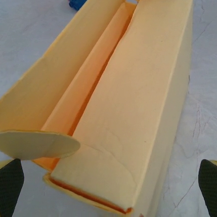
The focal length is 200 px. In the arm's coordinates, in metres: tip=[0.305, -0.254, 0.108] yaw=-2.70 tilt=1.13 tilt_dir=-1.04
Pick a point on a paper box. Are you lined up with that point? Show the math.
Paper box: at (136, 90)
Where the gripper would land if it went straight down: (110, 171)
Offset right in the image ≈ 0.017 m
Offset up in the image ≈ 0.042 m
Image right, in the arm's axes = (cos(yaw), sin(yaw)) = (cos(-2.70), sin(-2.70)) = (-0.904, -0.427)
Image up, in the arm's axes = (-sin(yaw), cos(yaw)) = (0.427, -0.904)
Move = offset right × image right + offset up × image up = 0.017 × (-0.904, -0.427) + 0.042 × (0.427, -0.904) = (0.003, -0.045) m
New position = tip + move = (0.305, -0.254) + (0.003, -0.045) = (0.308, -0.299) m
Length of the move = √(0.003² + (-0.045)²) = 0.045 m
Lined up (within 0.02 m)? 0.045 ≥ 0.02, so no
